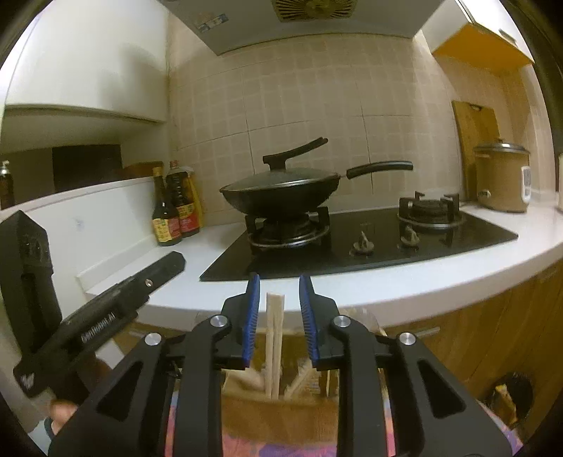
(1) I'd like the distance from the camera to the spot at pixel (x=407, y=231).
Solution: The camera is 373 mm from the spot at pixel (x=407, y=231).
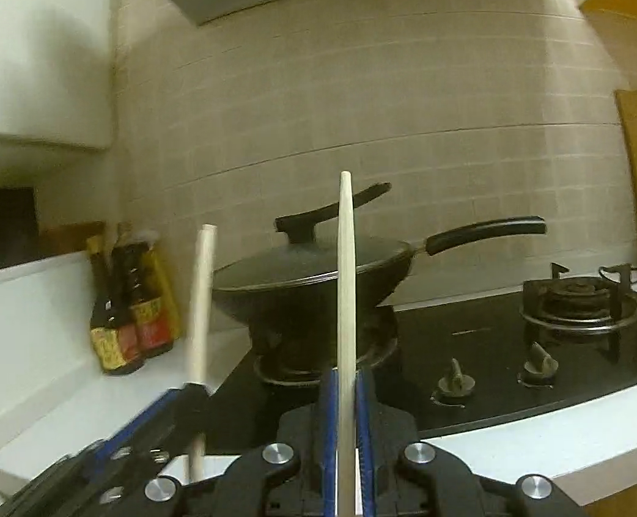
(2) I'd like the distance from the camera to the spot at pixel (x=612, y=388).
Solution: The camera is 277 mm from the spot at pixel (x=612, y=388).
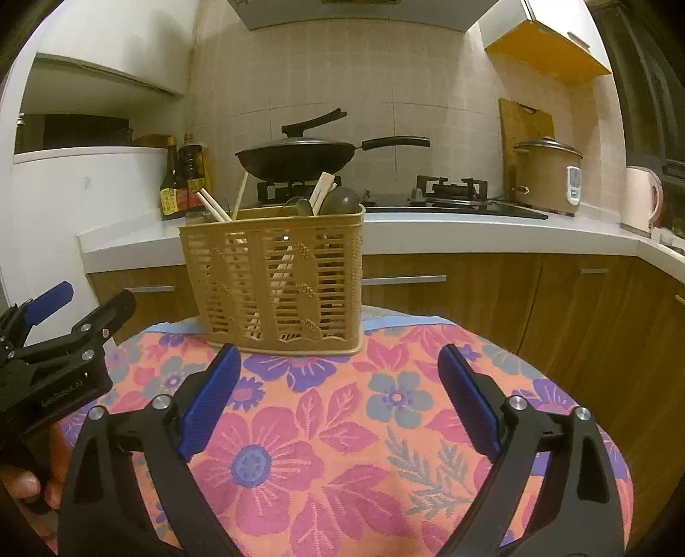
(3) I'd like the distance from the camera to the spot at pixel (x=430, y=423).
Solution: The camera is 181 mm from the spot at pixel (x=430, y=423).
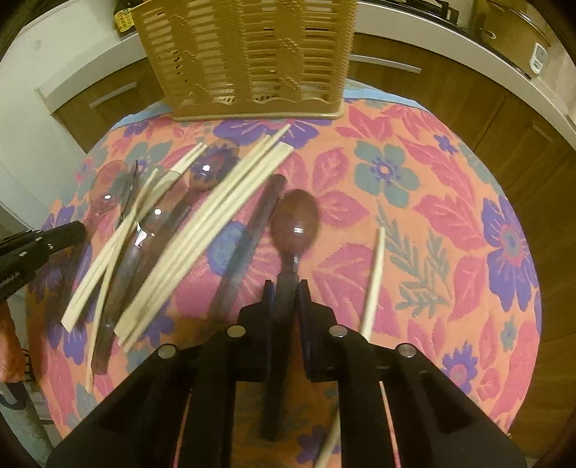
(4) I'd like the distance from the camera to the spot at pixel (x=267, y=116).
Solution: The camera is 191 mm from the spot at pixel (x=267, y=116).
